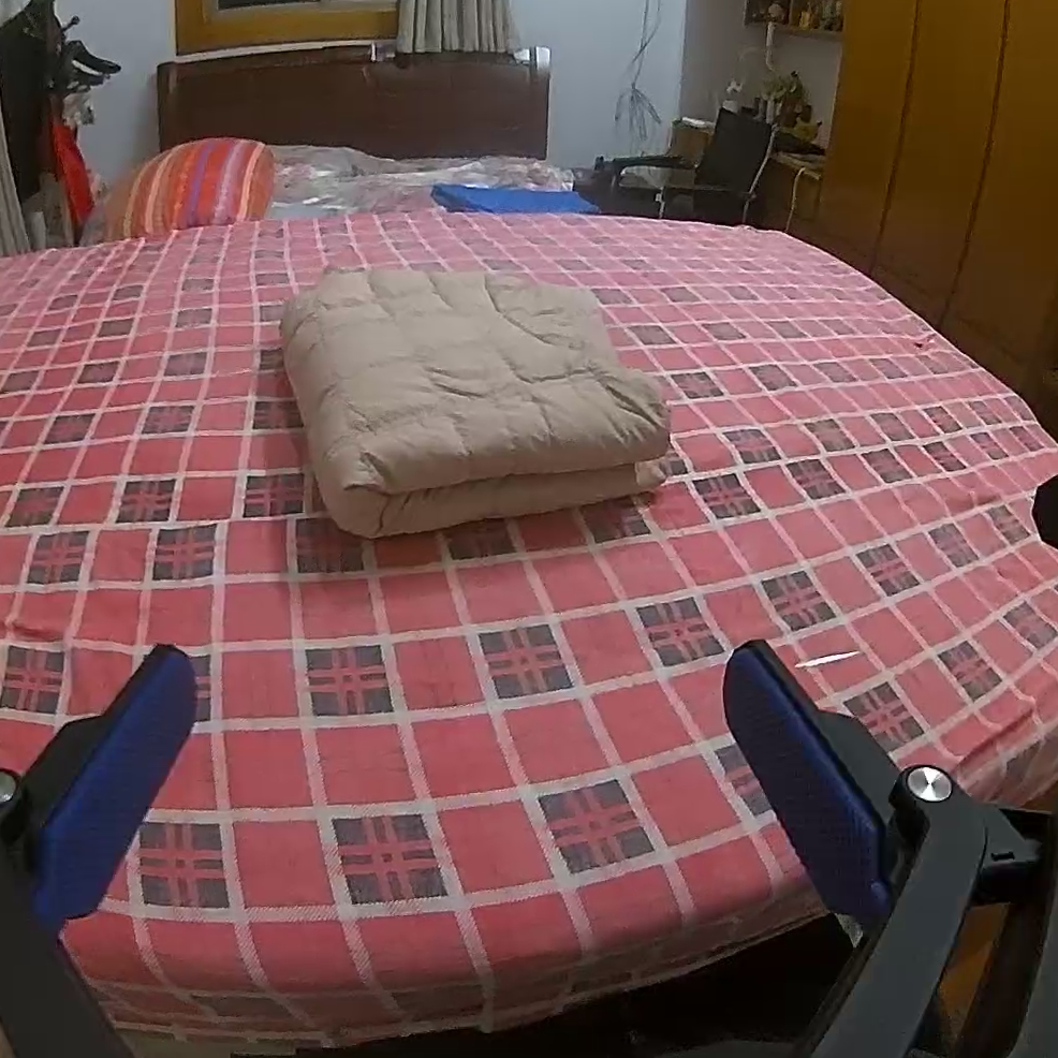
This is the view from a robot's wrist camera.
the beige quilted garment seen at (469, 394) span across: 223 millimetres
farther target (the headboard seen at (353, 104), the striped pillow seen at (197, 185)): the headboard
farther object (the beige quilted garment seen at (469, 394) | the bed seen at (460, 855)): the beige quilted garment
